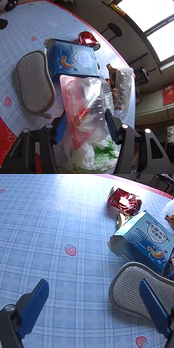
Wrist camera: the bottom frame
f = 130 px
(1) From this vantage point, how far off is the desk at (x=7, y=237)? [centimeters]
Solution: 25.7
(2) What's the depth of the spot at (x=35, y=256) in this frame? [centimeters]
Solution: 25.3
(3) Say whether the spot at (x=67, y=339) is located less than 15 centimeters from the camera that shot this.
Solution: No
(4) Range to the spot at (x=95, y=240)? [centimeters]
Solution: 30.1
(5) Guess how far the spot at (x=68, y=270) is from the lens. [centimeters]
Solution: 25.4
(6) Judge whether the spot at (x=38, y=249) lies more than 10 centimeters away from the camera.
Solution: Yes
